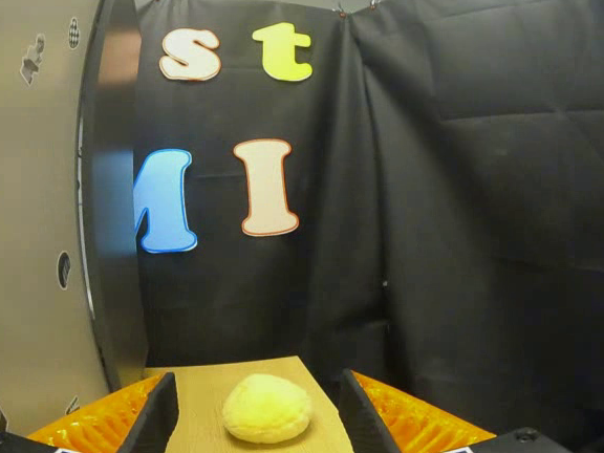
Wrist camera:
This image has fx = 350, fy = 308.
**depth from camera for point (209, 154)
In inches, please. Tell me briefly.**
The camera is 34.2 inches from point (209, 154).

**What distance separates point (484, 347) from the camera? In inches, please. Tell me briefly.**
That's 28.4 inches.

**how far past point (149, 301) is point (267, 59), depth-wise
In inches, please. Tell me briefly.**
Something like 6.1 inches.

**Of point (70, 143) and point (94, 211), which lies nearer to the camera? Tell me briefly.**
That's point (70, 143).

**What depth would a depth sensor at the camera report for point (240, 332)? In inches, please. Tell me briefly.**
I'd estimate 35.2 inches.

